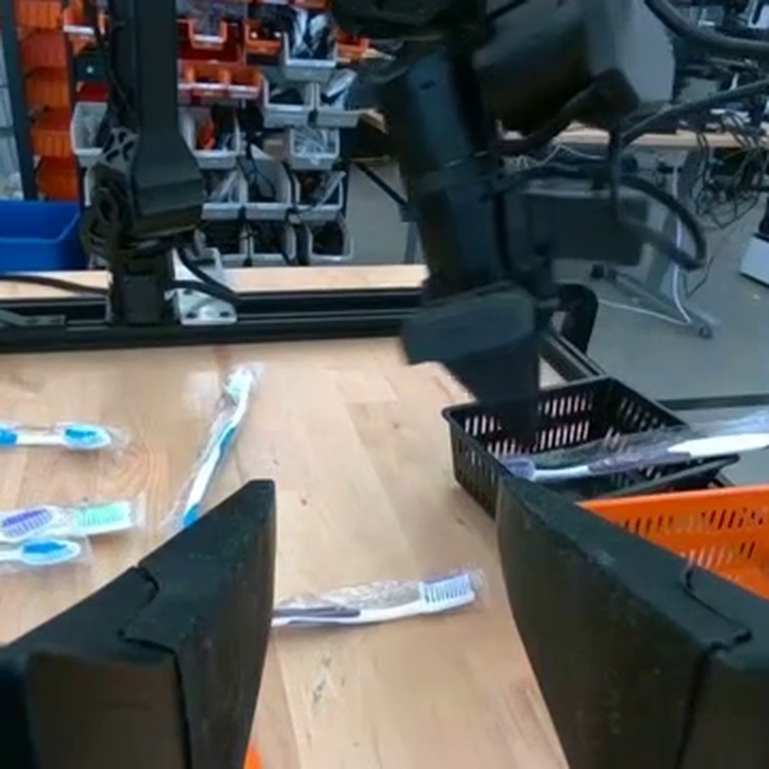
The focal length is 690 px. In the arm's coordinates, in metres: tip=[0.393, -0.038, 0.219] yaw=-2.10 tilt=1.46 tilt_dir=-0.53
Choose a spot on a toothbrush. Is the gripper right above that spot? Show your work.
Toothbrush: at (656, 451)
Going straight down, the gripper lands: below the image
Offset right in the image: about 0.209 m
Offset up in the image: about 0.279 m
Image right, in the arm's axes = (cos(yaw), sin(yaw)) = (cos(-2.10), sin(-2.10)) = (-0.505, -0.863)
Image up, in the arm's axes = (-sin(yaw), cos(yaw)) = (0.863, -0.505)
Move = offset right * image right + offset up * image up = 0.209 * (-0.505, -0.863) + 0.279 * (0.863, -0.505) = (0.135, -0.321) m
Goal = tip + move = (0.393, -0.038) + (0.135, -0.321) = (0.528, -0.359) m
Length of the move = sqrt(0.135^2 + (-0.321)^2) = 0.348 m
Lined up (within 0.02 m)? 0.348 >= 0.02, so no
